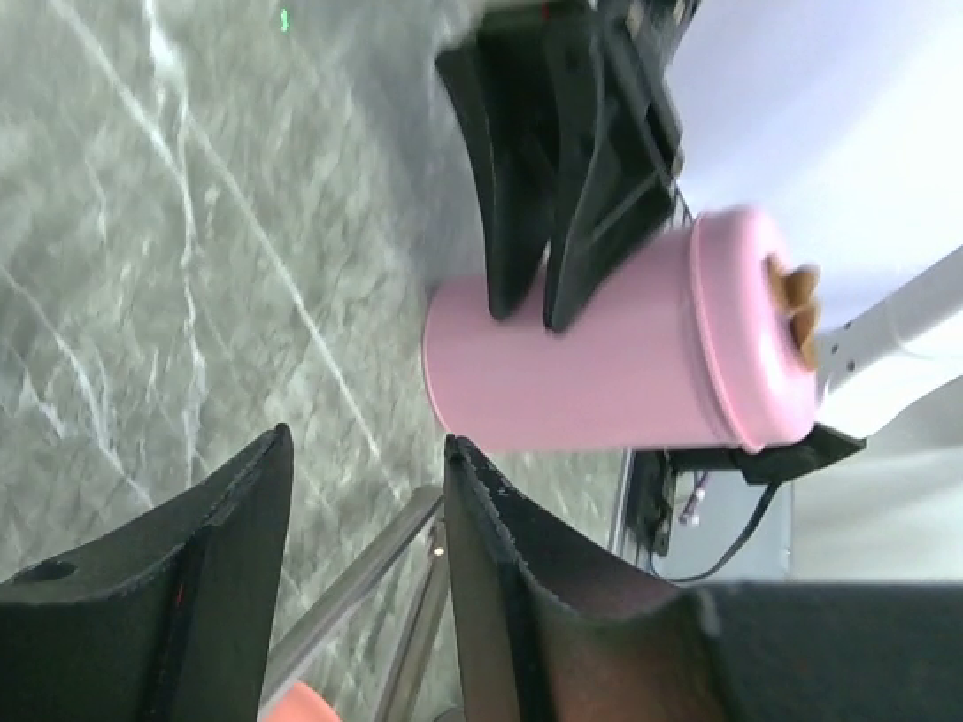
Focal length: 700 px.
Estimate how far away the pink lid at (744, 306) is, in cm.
28.9
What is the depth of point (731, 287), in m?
0.27
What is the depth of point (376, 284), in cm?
34.4
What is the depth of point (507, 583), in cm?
7.3
